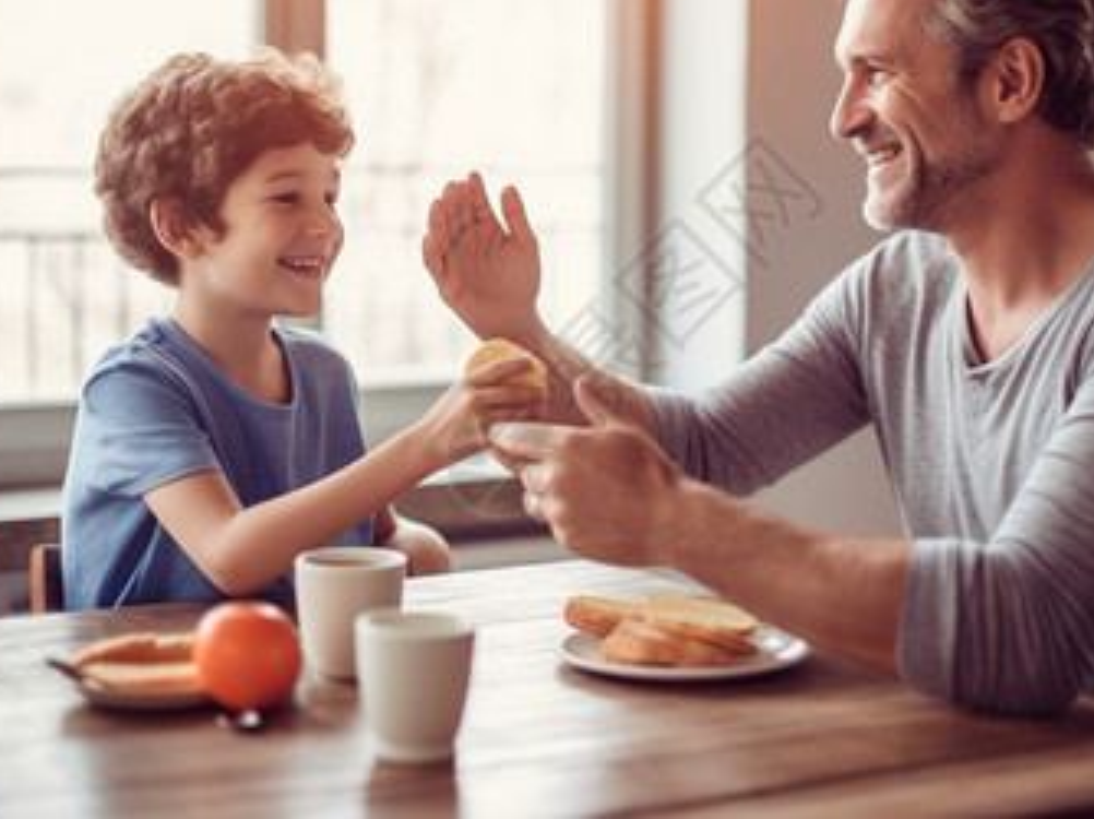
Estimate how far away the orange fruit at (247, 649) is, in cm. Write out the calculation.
Endpoints: (192, 658), (302, 658)
Actual span ~ 8.1 cm
Apparent span = 302 - 192 = 110 px
Focal length ~ 1760 px
Distance = focal length * actual span / apparent span = 1760 * 8.1 / 110 = 129.6 cm
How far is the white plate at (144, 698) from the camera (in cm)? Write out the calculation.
Endpoints: (81, 695), (212, 702)
Actual span ~ 9.6 cm
Apparent span = sqrt((212 - 81)**2 + (702 - 695)**2) = 131 px
Distance = focal length * actual span / apparent span = 1760 * 9.6 / 131 = 129.0 cm
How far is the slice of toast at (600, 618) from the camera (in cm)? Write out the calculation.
Endpoints: (562, 610), (638, 617)
Actual span ~ 6.7 cm
Apparent span = sqrt((638 - 562)**2 + (617 - 610)**2) = 76 px
Distance = focal length * actual span / apparent span = 1760 * 6.7 / 76 = 155.2 cm
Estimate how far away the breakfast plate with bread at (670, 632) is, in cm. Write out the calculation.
Endpoints: (562, 640), (810, 651)
Actual span ~ 20.4 cm
Apparent span = sqrt((810 - 562)**2 + (651 - 640)**2) = 248 px
Distance = focal length * actual span / apparent span = 1760 * 20.4 / 248 = 144.8 cm
